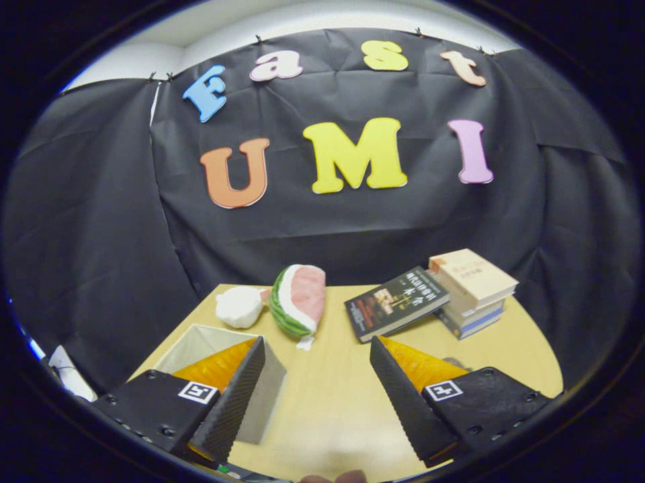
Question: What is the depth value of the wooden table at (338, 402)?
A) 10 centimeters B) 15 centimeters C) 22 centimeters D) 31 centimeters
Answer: D

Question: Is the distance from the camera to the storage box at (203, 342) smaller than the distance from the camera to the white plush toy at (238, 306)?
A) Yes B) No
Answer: A

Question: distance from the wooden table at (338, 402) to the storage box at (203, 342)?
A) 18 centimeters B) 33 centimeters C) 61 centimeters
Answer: B

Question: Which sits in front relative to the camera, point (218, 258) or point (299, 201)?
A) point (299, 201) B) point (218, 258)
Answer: A

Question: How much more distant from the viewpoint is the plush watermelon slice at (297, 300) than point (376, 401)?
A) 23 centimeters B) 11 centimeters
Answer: A

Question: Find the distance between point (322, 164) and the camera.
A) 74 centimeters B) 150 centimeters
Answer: A

